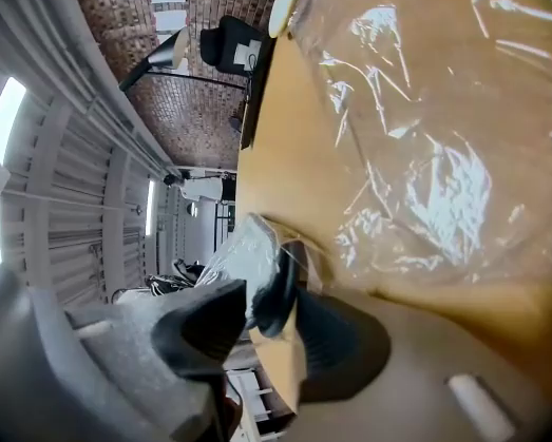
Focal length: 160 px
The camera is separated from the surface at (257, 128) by 36 cm.
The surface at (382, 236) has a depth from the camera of 7 cm.
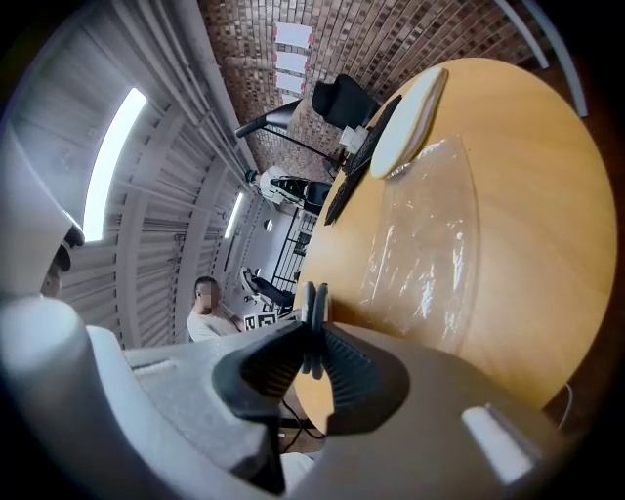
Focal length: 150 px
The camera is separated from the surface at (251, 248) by 453 cm.
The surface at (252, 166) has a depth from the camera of 358 cm.
